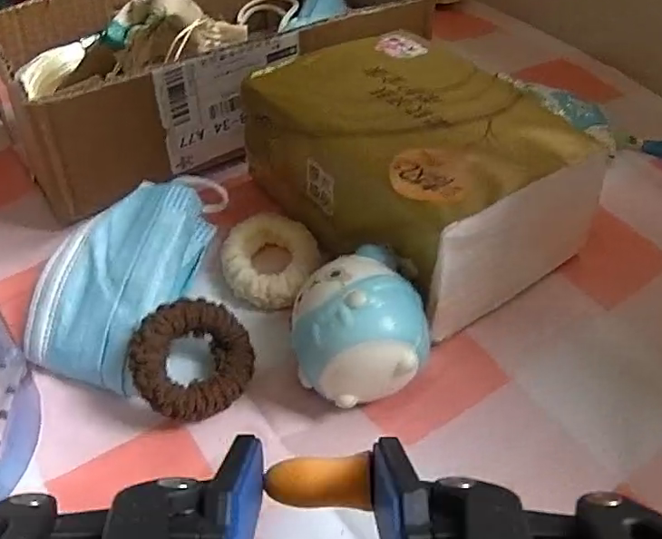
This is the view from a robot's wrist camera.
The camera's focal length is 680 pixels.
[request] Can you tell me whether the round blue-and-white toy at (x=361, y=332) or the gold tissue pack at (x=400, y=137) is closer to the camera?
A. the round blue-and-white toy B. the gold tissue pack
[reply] A. the round blue-and-white toy
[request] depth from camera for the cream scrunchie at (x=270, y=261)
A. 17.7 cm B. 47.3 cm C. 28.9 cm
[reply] C. 28.9 cm
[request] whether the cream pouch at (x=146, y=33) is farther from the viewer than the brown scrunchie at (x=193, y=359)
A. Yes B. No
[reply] A. Yes
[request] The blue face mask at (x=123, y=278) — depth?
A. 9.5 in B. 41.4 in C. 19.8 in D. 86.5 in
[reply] A. 9.5 in
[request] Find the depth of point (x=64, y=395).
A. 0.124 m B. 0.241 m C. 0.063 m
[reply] B. 0.241 m
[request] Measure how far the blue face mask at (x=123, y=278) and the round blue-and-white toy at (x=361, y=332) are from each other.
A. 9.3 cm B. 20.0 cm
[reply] A. 9.3 cm
